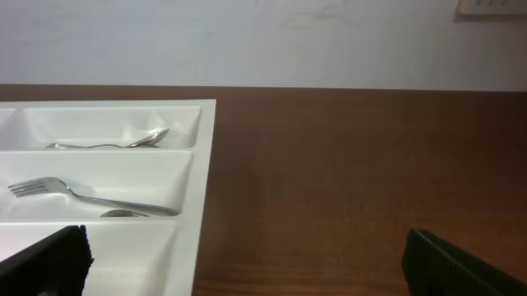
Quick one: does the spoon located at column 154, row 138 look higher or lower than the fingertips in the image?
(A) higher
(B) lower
A
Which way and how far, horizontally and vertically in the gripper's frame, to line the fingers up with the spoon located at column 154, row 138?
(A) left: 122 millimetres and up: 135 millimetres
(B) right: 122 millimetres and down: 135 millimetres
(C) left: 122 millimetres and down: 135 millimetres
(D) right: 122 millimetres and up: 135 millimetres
C
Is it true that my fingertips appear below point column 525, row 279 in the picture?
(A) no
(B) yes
A
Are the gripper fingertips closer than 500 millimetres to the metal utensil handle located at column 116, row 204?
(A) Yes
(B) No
A
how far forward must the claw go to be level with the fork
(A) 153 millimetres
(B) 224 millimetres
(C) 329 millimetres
B
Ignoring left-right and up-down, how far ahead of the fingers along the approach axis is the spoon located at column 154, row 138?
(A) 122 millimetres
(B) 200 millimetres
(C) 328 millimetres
C
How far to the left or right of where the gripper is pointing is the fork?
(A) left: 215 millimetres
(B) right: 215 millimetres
A
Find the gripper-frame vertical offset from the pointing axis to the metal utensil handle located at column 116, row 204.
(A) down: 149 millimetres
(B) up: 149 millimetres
A
